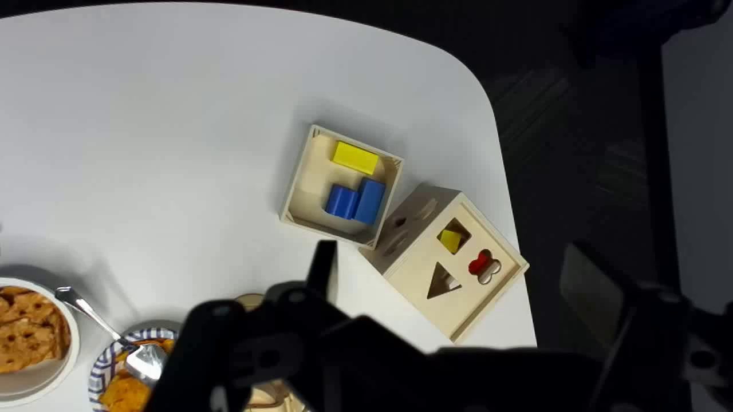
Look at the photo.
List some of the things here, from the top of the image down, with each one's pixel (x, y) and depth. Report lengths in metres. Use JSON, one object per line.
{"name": "yellow block", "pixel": [345, 154], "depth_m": 0.562}
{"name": "wooden shape sorter box", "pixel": [315, 174], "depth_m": 0.590}
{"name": "blue block", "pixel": [371, 192], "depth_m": 0.583}
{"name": "blue block", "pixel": [342, 201], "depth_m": 0.570}
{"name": "yellow block", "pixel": [450, 240], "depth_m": 0.574}
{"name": "red block", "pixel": [475, 267], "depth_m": 0.581}
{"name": "wooden shape sorter box", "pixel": [452, 291], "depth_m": 0.568}
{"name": "brown cracker", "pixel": [34, 306], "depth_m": 0.510}
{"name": "brown cracker", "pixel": [55, 321], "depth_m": 0.518}
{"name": "brown cracker", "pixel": [23, 343], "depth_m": 0.507}
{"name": "metal spoon", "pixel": [145, 363], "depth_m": 0.536}
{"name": "blue patterned bowl", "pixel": [104, 368], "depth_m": 0.524}
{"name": "white bowl", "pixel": [29, 384], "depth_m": 0.504}

